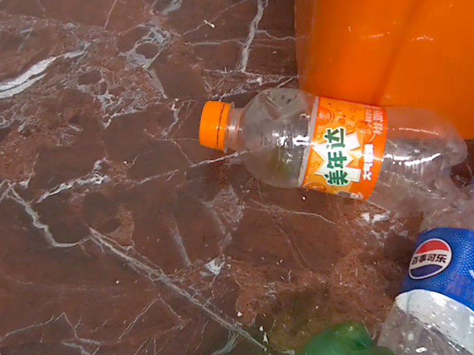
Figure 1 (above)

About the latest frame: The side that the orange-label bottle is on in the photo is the right.
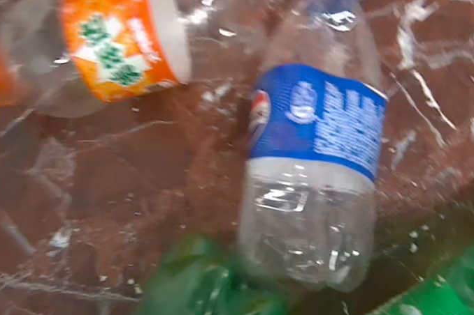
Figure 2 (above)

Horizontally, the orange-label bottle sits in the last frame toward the left.
